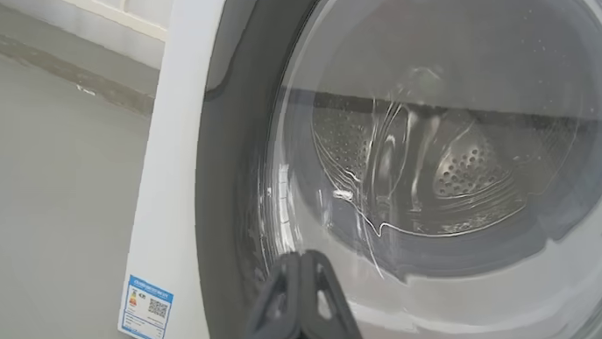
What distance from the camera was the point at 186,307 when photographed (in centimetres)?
54.8

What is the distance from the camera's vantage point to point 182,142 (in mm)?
458

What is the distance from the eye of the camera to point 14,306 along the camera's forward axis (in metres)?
0.597

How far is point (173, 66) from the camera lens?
0.430m

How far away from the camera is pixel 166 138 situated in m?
0.462
